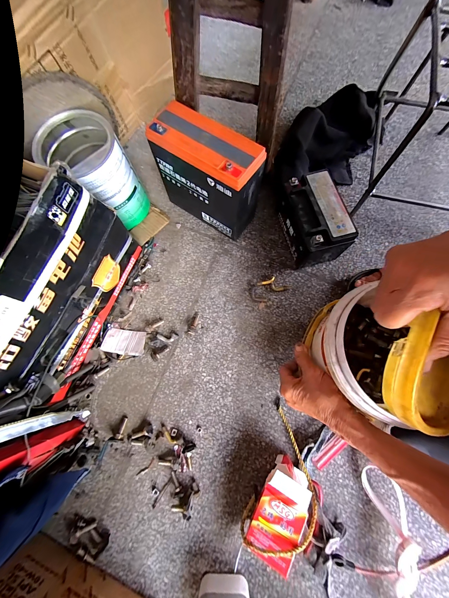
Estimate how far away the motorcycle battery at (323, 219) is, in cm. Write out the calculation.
Opposite edges: (302, 177), (332, 260)
Real size ≈ 17.2 cm
Apparent size = √((332 - 302)² + (260 - 177)²) = 88 px
Focal length ≈ 230 px
Distance from the camera = focal length × real size / apparent size = 230 × 17.2 / 88 = 45.0 cm
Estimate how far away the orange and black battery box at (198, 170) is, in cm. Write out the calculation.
Opposite edges: (145, 130), (258, 196)
Real size ≈ 24.5 cm
Apparent size = √((258 - 145)² + (196 - 130)²) = 131 px
Distance from the camera = focal length × real size / apparent size = 230 × 24.5 / 131 = 43.0 cm
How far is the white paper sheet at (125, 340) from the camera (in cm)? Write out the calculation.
Opposite edges: (103, 339), (144, 345)
Real size ≈ 7.8 cm
Apparent size = √((144 - 103)² + (345 - 339)²) = 41 px
Distance from the camera = focal length × real size / apparent size = 230 × 7.8 / 41 = 43.8 cm
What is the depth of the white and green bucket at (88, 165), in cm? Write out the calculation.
Opposite edges: (37, 130), (149, 211)
Real size ≈ 26.4 cm
Apparent size = √((149 - 37)² + (211 - 130)²) = 138 px
Distance from the camera = focal length × real size / apparent size = 230 × 26.4 / 138 = 44.0 cm
